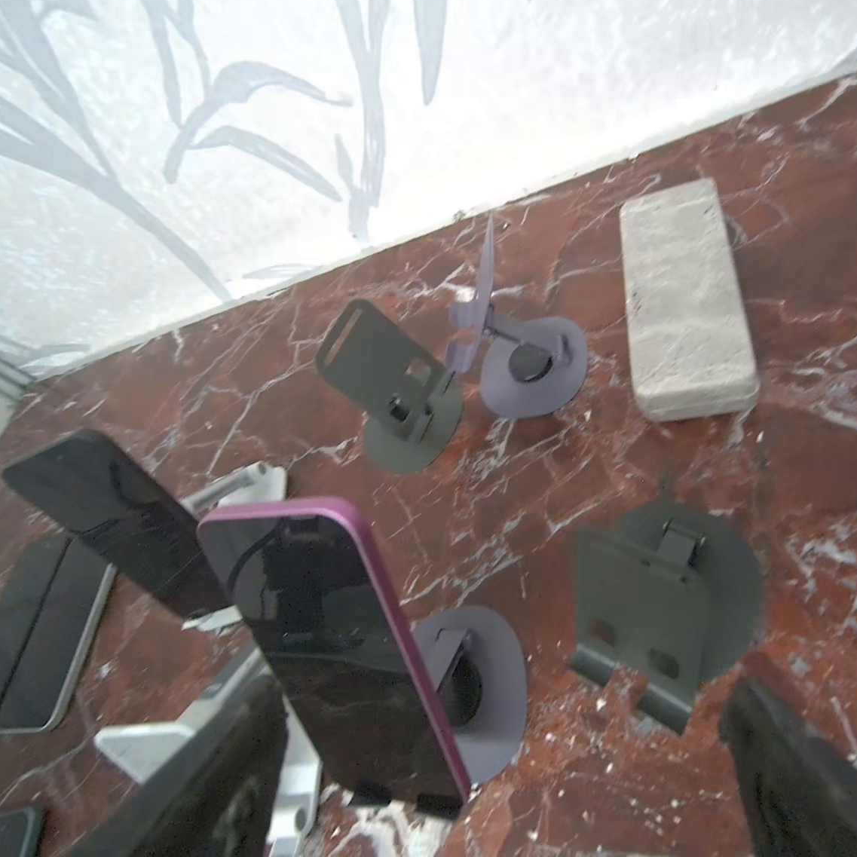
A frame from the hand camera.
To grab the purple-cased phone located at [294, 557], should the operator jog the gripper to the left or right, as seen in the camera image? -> left
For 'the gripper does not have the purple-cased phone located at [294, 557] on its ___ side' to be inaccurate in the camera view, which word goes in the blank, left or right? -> left
